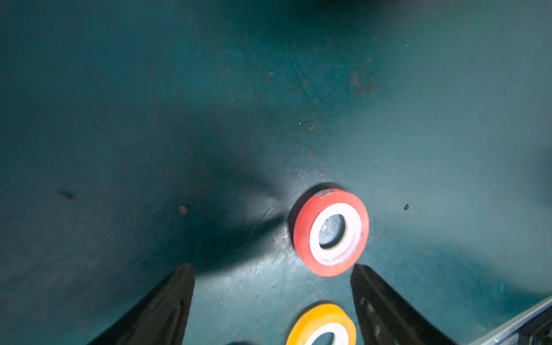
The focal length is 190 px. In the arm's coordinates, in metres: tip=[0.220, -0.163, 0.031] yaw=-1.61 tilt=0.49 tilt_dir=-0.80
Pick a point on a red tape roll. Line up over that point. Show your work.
Red tape roll: pixel (303, 226)
Spot straight below the gripper: (261, 254)
Error right in the picture ~ 0.024 m
Error up in the picture ~ 0.014 m
Picture right, in the arm's axes = (cos(yaw), sin(yaw)) = (cos(-1.61), sin(-1.61)) = (-0.039, -0.999)
Picture up, in the arm's axes = (-sin(yaw), cos(yaw)) = (0.999, -0.039)
Move = error right * picture right + error up * picture up = 0.024 * (-0.039, -0.999) + 0.014 * (0.999, -0.039) = (0.013, -0.025) m
New position = tip + move = (0.220, -0.163) + (0.013, -0.025) = (0.233, -0.188) m
Distance to move = sqrt(0.013**2 + (-0.025)**2) = 0.028 m
Lined up already (within 0.02 m)? 0.028 >= 0.02, so no
